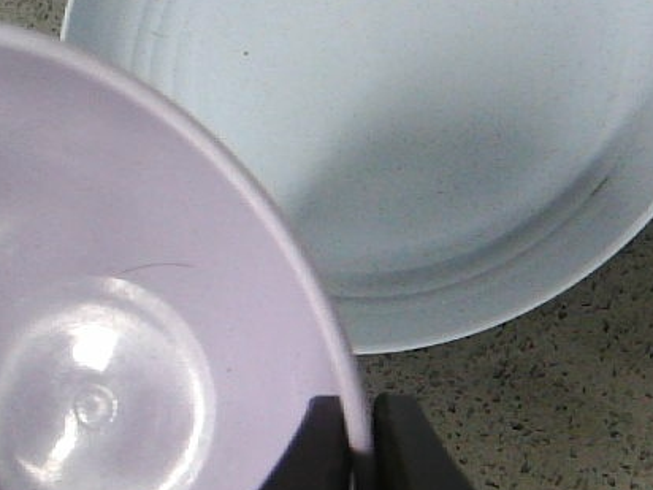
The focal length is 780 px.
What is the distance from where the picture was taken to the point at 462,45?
10.12 inches

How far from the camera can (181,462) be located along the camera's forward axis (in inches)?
5.98

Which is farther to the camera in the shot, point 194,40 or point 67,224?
point 194,40

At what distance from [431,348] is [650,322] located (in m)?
0.064

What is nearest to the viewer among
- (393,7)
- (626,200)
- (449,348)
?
(626,200)

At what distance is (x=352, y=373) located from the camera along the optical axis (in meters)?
0.102

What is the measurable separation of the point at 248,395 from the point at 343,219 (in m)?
0.116

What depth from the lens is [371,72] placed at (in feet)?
0.869

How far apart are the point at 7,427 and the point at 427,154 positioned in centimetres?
14.8

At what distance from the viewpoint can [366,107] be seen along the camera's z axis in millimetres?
262

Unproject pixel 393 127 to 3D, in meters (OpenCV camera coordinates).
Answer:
(0.022, -0.038, 0.257)

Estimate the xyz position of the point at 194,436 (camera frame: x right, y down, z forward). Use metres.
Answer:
(-0.025, 0.037, 0.152)

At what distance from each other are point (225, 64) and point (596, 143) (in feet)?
0.433

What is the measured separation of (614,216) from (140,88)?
14.4cm

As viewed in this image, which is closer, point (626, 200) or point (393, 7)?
point (626, 200)

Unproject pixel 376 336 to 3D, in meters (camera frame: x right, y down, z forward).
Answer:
(0.014, 0.026, 0.221)

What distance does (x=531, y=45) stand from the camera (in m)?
0.248

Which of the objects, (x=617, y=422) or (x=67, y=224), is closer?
(x=67, y=224)

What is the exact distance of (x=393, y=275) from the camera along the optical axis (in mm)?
240

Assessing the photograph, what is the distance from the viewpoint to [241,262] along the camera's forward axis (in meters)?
0.134

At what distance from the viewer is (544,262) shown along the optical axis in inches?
8.55

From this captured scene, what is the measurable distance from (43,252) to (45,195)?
1.4 centimetres

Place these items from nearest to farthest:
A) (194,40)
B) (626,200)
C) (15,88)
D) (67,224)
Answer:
(15,88) → (67,224) → (626,200) → (194,40)
